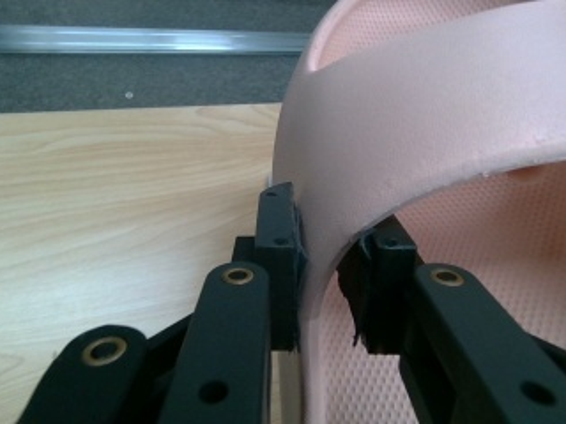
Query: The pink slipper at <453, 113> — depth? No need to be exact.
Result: 0.08 m
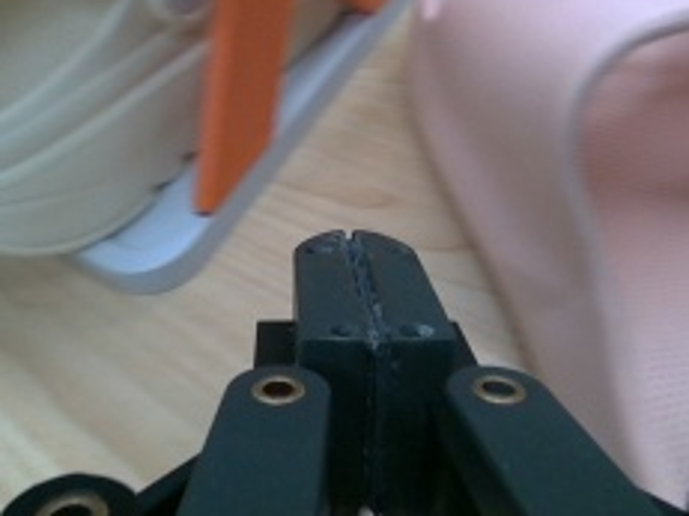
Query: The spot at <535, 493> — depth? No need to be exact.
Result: 0.06 m
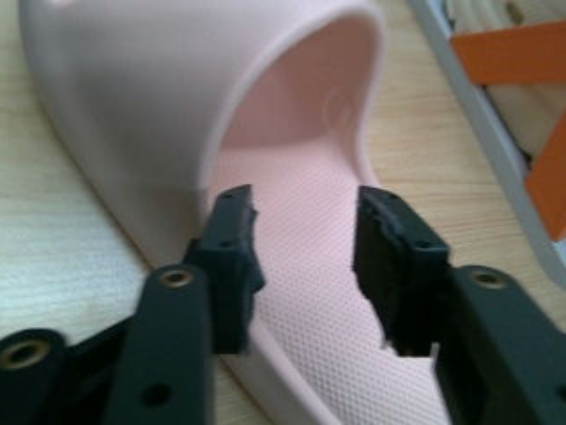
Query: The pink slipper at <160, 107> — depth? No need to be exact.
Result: 0.11 m
